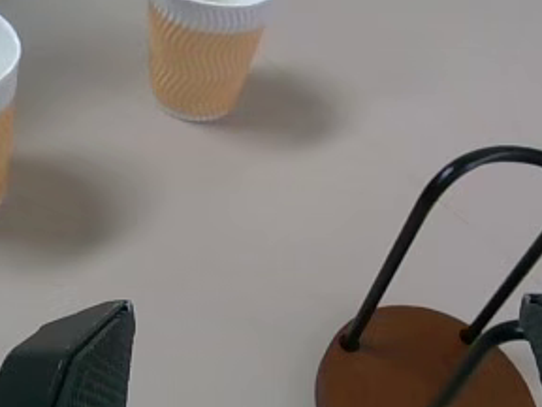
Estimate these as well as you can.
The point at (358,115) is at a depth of 17.6 inches.
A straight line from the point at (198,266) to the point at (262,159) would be 3.3 inches long.
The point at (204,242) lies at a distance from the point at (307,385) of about 3.4 inches.
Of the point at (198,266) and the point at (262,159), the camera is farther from the point at (262,159).
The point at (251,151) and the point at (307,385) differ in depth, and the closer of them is the point at (307,385).
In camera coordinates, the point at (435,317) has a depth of 14.0 inches.
